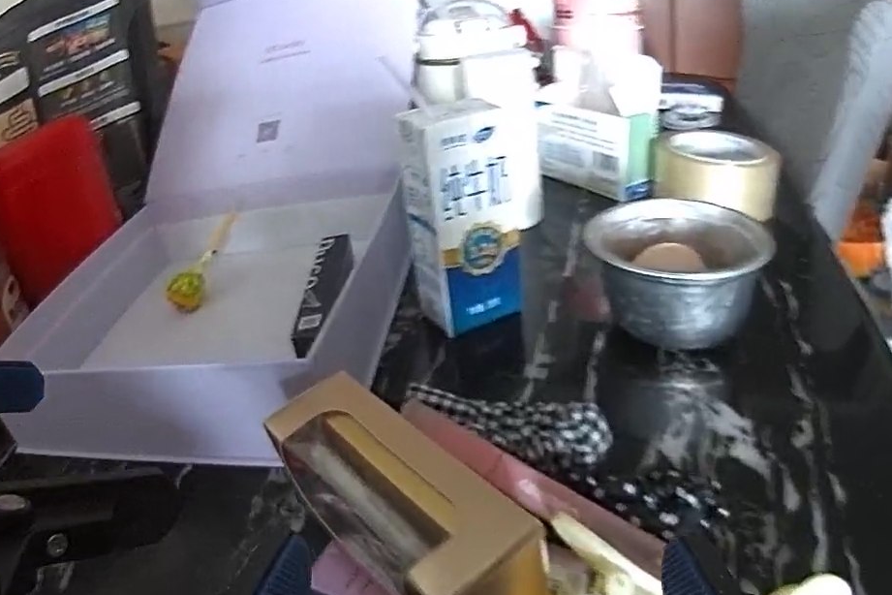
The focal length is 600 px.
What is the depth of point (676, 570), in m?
0.105
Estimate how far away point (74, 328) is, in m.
0.333
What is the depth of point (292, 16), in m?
0.432
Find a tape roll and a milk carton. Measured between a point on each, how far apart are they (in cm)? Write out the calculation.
Tape roll: at (717, 167), depth ≈ 39.6 cm
Milk carton: at (463, 149), depth ≈ 27.0 cm
Offset in the image plane ≈ 18.6 cm
Depth offset = 39.6 - 27.0 = 12.6 cm
Straight-line distance = √(offset in the image plane² + depth offset²) = √(18.6² + 12.6²) = 22.5 cm
